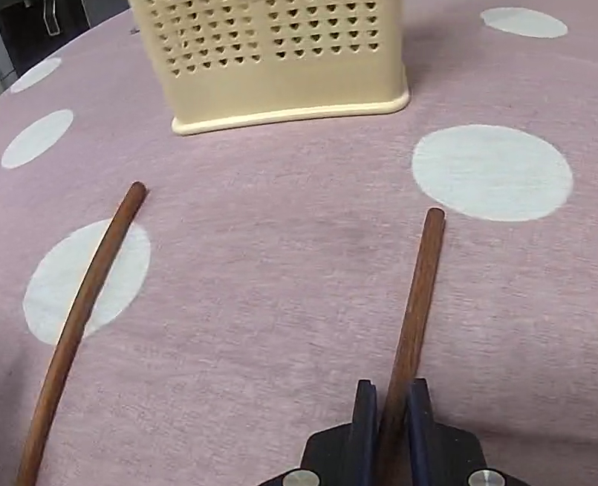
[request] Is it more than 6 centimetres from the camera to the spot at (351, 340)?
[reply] Yep.
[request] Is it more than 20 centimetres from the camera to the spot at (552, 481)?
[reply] Nope.
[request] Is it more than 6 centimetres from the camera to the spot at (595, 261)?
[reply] Yep.
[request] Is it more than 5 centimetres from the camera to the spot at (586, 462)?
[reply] Yep.
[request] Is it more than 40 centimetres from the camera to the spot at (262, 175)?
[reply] Nope.
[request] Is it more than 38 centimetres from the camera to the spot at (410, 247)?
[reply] Nope.
